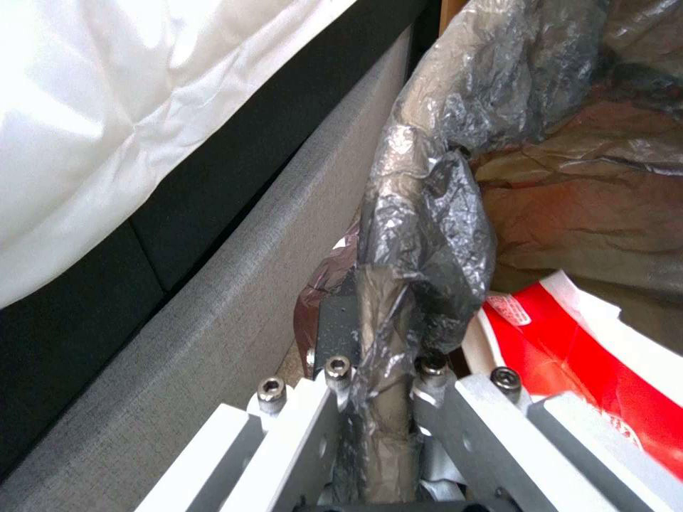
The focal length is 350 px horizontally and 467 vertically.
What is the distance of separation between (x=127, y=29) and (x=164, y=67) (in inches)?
1.34

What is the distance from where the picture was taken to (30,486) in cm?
30.9

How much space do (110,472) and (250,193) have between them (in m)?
0.280

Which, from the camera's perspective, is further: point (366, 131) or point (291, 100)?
point (366, 131)

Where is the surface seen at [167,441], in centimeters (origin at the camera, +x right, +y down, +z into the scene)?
(-20.4, 16.1, 40.7)

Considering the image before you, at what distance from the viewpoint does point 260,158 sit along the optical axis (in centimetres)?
45.2

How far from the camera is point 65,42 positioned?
0.665 ft

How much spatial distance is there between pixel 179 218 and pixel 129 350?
4.69 inches

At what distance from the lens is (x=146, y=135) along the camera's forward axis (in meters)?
0.277

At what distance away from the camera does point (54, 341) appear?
298 millimetres

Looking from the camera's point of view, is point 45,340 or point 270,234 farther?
point 270,234

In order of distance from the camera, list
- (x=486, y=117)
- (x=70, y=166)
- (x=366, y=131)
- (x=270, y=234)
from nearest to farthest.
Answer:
1. (x=486, y=117)
2. (x=70, y=166)
3. (x=270, y=234)
4. (x=366, y=131)

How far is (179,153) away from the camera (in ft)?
1.031

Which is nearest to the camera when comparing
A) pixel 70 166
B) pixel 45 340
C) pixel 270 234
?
pixel 70 166

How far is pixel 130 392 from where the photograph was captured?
1.190ft

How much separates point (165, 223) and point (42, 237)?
138 millimetres

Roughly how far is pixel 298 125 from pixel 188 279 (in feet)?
0.720

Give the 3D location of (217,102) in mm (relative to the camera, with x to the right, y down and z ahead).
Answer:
(-117, -112, 330)

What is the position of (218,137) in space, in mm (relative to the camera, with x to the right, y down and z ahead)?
(-131, -99, 374)

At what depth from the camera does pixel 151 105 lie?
27.0 cm

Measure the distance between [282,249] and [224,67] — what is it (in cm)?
23.6

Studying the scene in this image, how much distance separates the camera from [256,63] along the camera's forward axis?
1.157 feet

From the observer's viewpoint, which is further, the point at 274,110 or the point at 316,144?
the point at 316,144
